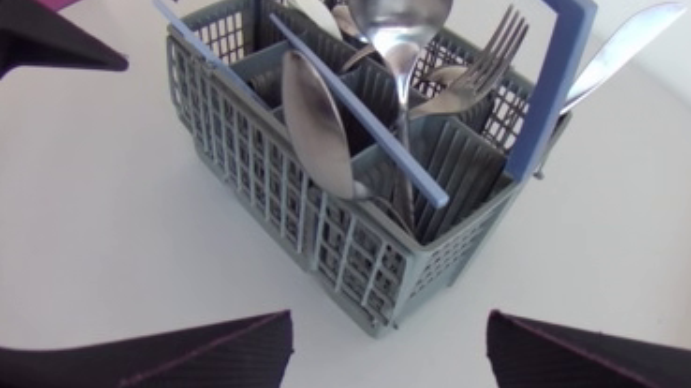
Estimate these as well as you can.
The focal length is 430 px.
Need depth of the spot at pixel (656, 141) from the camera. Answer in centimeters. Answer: 42.3 cm
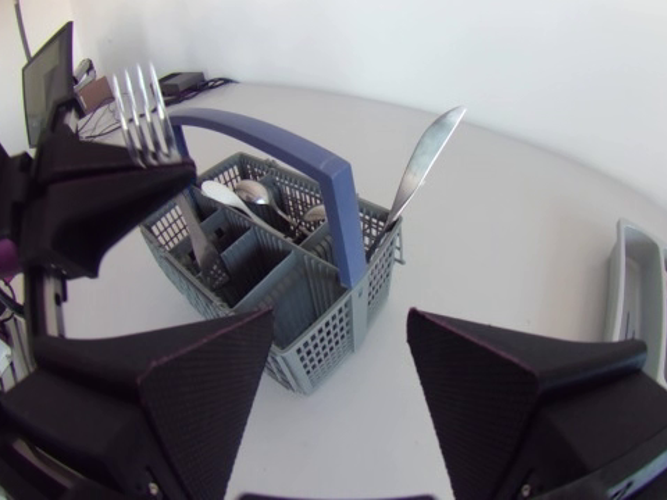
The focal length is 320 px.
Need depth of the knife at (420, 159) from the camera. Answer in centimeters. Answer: 23.3 cm
